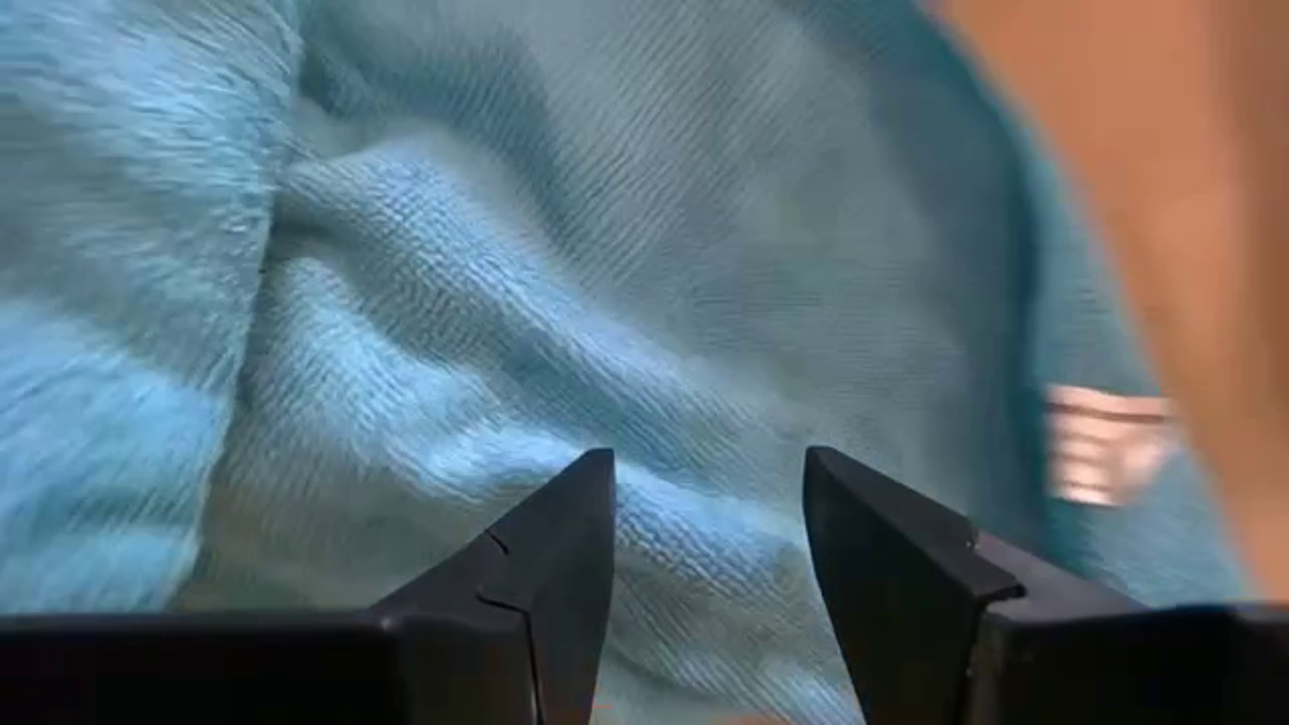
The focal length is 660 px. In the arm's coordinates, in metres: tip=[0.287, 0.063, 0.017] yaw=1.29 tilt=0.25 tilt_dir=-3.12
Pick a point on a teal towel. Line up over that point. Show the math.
Teal towel: at (432, 242)
Spot straight below the gripper: (720, 449)
Error right in the image ≈ -0.051 m
Error up in the image ≈ 0.038 m
Image right, in the arm's axes = (cos(yaw), sin(yaw)) = (cos(1.29), sin(1.29)) = (0.277, 0.961)
Image up, in the arm's axes = (-sin(yaw), cos(yaw)) = (-0.961, 0.277)
Move = error right * image right + error up * image up = -0.051 * (0.277, 0.961) + 0.038 * (-0.961, 0.277) = (-0.051, -0.038) m
New position = tip + move = (0.287, 0.063) + (-0.051, -0.038) = (0.236, 0.025) m
Length of the move = sqrt((-0.051)^2 + (-0.038)^2) = 0.064 m
Lined up already (within 0.02 m)? 0.064 >= 0.02, so no
